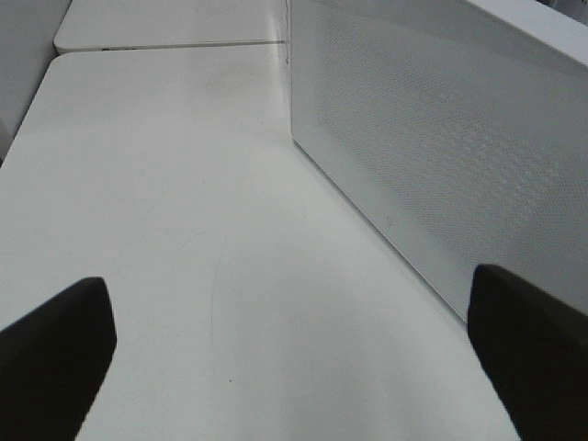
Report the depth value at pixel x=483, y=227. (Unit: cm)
31.8
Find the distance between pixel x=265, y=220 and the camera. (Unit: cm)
47.1
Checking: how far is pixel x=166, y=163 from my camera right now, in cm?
53.1
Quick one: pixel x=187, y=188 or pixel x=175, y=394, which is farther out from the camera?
pixel x=187, y=188
